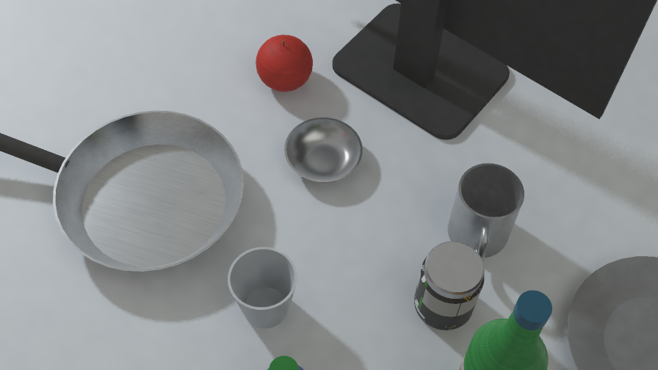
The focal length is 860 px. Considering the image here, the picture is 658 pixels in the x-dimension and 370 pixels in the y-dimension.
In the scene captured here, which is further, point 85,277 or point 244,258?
point 85,277

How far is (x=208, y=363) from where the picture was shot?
1.016 metres

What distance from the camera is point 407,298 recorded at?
3.493ft

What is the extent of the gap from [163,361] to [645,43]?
0.837 meters

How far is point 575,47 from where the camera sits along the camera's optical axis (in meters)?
1.019

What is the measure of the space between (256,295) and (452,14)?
44.1cm

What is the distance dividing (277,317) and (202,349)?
100 millimetres

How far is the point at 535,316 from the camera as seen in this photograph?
0.729 m

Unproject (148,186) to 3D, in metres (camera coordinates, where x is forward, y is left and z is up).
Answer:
(1.140, 0.239, -0.002)

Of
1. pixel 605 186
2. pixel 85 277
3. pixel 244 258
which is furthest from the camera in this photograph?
pixel 605 186

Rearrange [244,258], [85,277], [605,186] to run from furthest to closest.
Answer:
[605,186], [85,277], [244,258]

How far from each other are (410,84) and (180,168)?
0.347 meters

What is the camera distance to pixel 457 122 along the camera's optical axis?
1.196m

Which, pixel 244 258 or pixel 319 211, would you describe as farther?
pixel 319 211

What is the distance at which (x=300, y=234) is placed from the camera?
1.110 m

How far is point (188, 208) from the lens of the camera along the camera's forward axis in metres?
1.124

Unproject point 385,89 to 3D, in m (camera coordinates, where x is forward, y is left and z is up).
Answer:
(1.224, -0.081, 0.135)

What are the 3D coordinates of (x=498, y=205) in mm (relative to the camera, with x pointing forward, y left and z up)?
(1113, -219, -26)

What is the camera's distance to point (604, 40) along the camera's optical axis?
0.982 metres

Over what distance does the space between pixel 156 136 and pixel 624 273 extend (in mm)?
635

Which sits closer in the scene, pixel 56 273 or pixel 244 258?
pixel 244 258

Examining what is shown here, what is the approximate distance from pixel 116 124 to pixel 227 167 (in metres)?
0.161

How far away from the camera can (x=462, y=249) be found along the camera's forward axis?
0.986 meters
